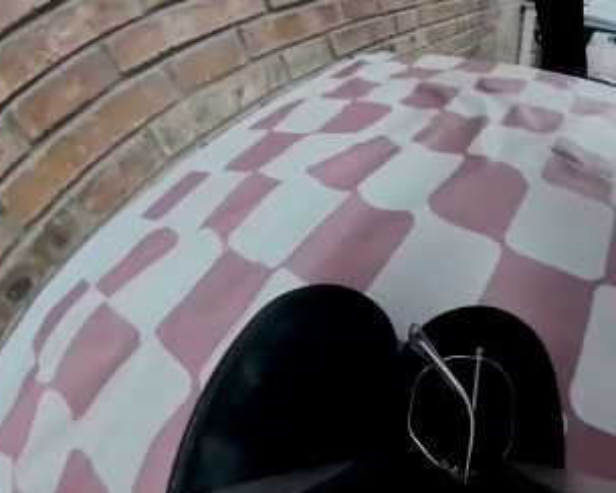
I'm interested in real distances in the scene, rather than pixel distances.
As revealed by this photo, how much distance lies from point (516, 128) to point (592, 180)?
10.9cm

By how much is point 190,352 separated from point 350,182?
0.596ft

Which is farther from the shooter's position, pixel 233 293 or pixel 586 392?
pixel 233 293

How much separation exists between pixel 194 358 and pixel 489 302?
0.188 m

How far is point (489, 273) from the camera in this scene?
16.4 cm

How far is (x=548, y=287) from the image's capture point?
143 mm

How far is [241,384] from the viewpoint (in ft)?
0.420

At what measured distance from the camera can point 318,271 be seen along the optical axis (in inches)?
8.26

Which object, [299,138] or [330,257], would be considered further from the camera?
[299,138]

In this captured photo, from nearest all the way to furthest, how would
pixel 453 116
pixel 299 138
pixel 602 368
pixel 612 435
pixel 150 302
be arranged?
1. pixel 612 435
2. pixel 602 368
3. pixel 150 302
4. pixel 453 116
5. pixel 299 138

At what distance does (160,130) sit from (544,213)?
0.446m

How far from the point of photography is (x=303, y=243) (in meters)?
0.234

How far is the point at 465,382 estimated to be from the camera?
98 mm

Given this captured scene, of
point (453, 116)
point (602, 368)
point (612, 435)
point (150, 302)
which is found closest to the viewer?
point (612, 435)

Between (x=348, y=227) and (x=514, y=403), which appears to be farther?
(x=348, y=227)

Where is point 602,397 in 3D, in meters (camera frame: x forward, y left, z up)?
(0.090, -0.140, -0.071)

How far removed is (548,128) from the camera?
0.260 meters

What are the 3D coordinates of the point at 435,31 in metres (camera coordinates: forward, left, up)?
(0.790, -0.316, 0.654)

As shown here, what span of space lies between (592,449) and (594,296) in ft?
0.311

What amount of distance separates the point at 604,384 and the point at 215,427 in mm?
191

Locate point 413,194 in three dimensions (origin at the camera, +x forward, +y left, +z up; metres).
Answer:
(0.236, -0.081, 0.043)

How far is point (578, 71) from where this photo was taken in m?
0.784

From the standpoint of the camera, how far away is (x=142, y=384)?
19.9 cm
